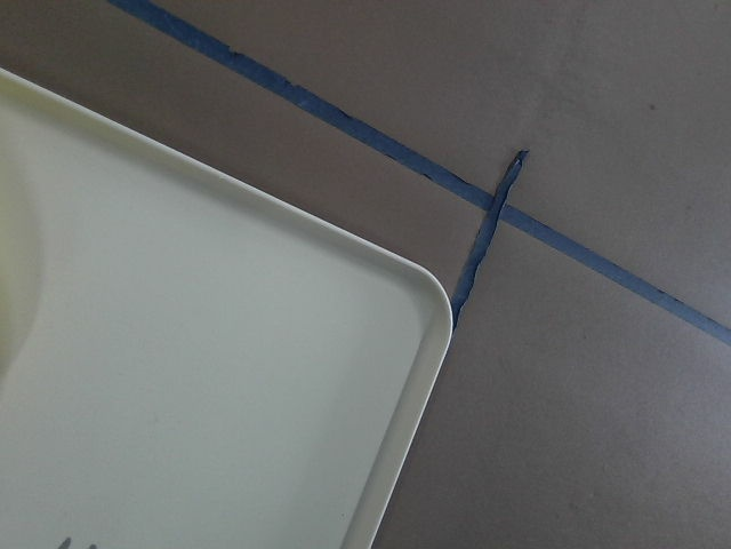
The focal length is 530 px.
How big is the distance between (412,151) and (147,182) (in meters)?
0.138

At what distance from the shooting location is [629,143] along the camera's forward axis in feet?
1.122

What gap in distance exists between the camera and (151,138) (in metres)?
0.251

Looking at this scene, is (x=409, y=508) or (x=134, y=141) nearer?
(x=134, y=141)

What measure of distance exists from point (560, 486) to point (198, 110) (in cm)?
30.4

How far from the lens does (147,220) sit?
25.0 cm

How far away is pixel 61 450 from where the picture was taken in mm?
242

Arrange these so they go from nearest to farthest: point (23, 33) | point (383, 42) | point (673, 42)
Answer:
1. point (23, 33)
2. point (383, 42)
3. point (673, 42)

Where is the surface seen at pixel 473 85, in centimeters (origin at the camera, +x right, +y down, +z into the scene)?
(6.2, -11.0, 30.4)

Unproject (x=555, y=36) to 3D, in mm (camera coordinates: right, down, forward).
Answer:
(115, -146, 321)

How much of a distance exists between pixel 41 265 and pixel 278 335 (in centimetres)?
11.1

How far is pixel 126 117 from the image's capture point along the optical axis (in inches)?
9.73

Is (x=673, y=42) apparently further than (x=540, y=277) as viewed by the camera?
Yes

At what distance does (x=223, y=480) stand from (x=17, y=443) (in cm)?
9.3

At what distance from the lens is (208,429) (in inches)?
10.31

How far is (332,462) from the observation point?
0.283 m

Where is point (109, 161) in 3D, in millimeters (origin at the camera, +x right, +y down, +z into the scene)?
(-118, -53, 244)

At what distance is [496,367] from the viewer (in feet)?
1.037

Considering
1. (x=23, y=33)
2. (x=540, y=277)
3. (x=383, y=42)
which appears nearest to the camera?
(x=23, y=33)

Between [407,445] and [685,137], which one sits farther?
[685,137]

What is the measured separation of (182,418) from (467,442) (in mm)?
161

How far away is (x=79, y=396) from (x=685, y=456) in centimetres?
38.1

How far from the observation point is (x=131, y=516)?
252 millimetres
